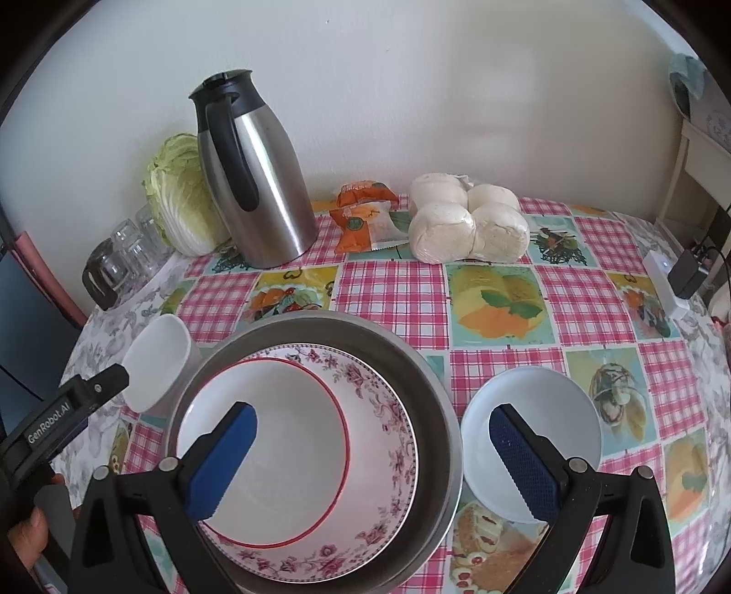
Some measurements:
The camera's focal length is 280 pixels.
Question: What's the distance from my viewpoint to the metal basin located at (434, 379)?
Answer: 18.8 centimeters

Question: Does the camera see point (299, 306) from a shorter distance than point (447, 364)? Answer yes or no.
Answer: No

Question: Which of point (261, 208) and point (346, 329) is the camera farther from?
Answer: Point (261, 208)

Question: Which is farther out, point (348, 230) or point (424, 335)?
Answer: Point (348, 230)

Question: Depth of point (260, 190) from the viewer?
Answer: 29.0 centimeters

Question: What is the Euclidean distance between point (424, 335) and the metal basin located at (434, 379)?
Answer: 9.5 centimeters

